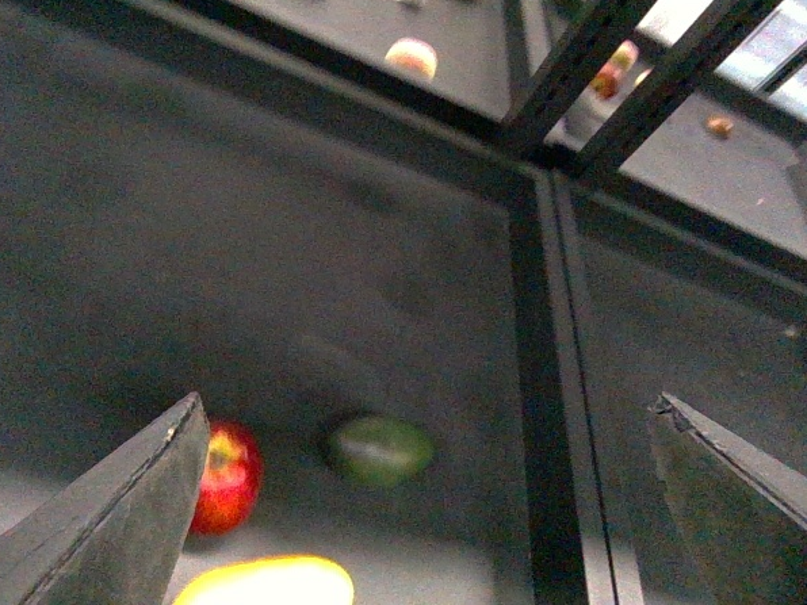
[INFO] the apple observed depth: 13.9 inches
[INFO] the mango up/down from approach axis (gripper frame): down: 9.7 inches
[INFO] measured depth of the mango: 12.7 inches
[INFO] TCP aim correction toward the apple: left: 4.2 inches, then down: 8.5 inches
